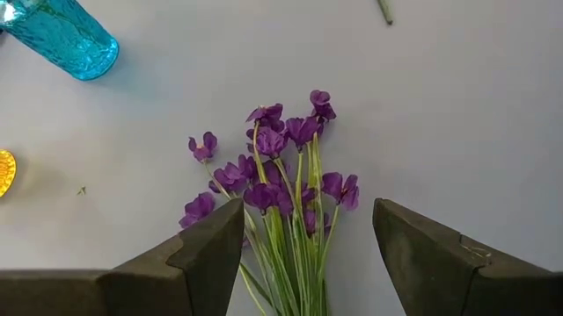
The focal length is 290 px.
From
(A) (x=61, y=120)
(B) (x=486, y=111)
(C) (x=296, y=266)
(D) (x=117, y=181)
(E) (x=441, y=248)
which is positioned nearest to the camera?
(E) (x=441, y=248)

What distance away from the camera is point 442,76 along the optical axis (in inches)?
9.36

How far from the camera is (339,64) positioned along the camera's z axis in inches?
10.19

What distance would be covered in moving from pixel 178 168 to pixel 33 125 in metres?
0.185

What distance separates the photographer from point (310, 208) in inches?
8.01

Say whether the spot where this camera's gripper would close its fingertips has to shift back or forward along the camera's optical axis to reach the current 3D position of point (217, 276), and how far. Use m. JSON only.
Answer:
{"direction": "back", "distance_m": 0.033}

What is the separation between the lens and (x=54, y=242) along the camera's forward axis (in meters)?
0.251

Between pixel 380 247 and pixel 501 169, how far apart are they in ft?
0.548

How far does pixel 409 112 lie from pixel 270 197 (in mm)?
133

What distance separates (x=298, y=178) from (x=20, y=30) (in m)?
0.274

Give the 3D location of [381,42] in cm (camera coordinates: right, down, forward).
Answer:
(8.9, -10.8, 25.9)

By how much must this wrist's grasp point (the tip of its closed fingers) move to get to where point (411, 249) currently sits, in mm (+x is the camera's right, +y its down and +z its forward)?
(25, 6, -30)

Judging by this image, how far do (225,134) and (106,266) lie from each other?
0.149 m

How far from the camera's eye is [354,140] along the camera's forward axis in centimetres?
23.4

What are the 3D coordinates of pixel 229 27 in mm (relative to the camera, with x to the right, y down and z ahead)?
(-57, -139, 296)

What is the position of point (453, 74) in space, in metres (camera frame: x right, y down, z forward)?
(0.142, -0.073, 0.237)

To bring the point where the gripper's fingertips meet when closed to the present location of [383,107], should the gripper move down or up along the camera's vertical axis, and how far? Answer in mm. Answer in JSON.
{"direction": "up", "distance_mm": 64}

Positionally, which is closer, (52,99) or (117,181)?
(117,181)

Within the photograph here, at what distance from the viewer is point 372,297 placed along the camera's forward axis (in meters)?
0.195

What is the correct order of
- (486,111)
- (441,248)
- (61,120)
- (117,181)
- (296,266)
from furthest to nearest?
(61,120) > (117,181) > (486,111) > (296,266) > (441,248)

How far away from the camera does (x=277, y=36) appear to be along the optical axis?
0.282 metres

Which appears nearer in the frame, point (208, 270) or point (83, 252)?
point (208, 270)

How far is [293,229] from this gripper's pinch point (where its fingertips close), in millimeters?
94

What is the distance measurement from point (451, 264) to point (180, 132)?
24.7cm

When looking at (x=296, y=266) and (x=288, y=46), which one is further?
(x=288, y=46)

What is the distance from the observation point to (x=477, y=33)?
0.245 m

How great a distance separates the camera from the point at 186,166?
0.253 m
